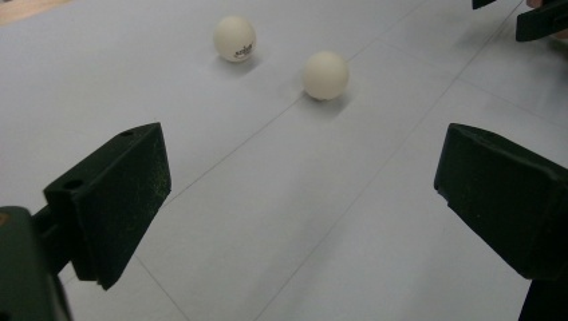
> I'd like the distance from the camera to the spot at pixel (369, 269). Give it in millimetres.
171 mm.
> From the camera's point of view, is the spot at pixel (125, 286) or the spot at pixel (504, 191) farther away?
The spot at pixel (125, 286).
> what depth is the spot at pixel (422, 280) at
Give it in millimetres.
169 mm.
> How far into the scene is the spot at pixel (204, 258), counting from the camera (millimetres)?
170 mm.
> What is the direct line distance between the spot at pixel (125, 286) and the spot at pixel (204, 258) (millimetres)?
44 mm.
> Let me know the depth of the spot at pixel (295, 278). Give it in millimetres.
166 mm.
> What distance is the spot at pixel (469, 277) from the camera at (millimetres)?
171 mm.
